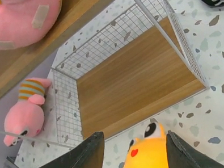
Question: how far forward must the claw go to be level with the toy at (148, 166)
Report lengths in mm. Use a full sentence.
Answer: Along the gripper's pointing direction, the toy at (148, 166) lies ahead of the fingertips by 56mm.

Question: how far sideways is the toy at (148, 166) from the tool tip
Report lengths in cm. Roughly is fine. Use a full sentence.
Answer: The side offset from the fingertips to the toy at (148, 166) works out to 2cm right.

